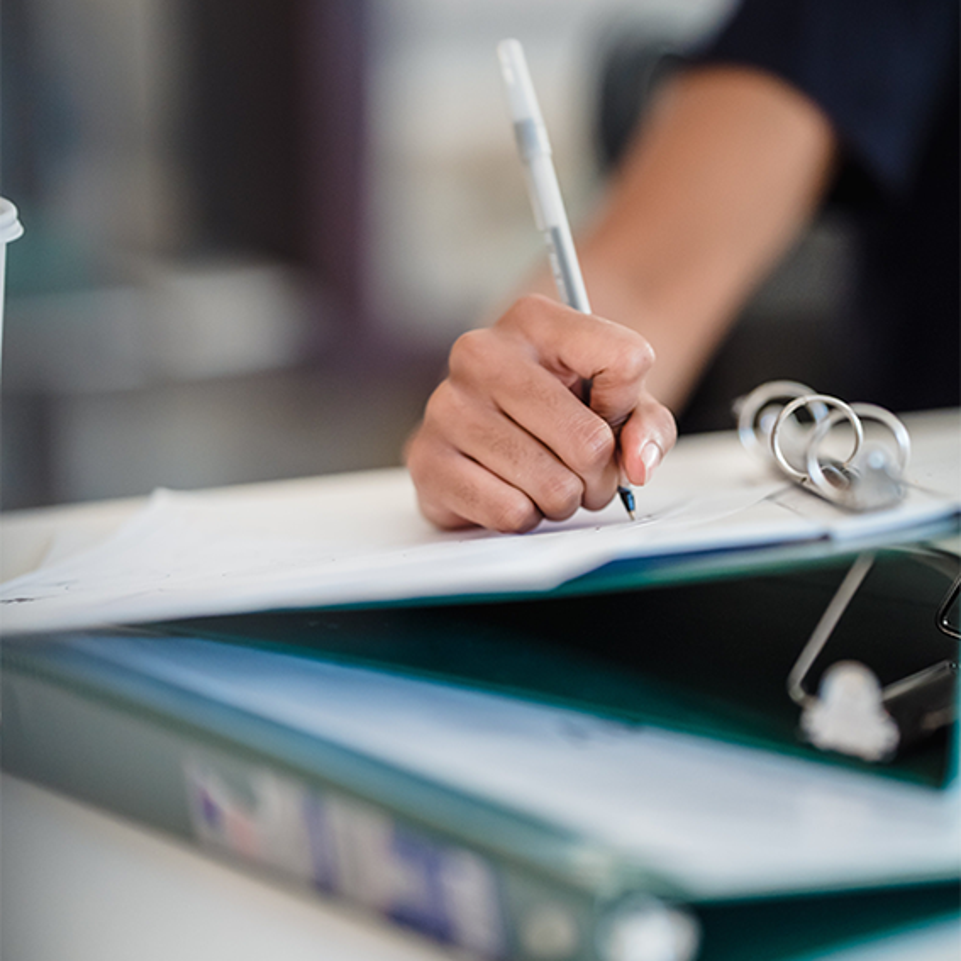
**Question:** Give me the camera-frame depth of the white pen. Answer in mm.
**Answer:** 491

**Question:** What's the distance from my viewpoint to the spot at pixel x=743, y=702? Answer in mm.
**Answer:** 391

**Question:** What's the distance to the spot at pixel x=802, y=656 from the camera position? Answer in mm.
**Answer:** 397

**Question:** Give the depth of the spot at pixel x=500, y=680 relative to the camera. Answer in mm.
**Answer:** 403

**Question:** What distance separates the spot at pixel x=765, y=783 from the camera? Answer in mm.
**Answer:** 380

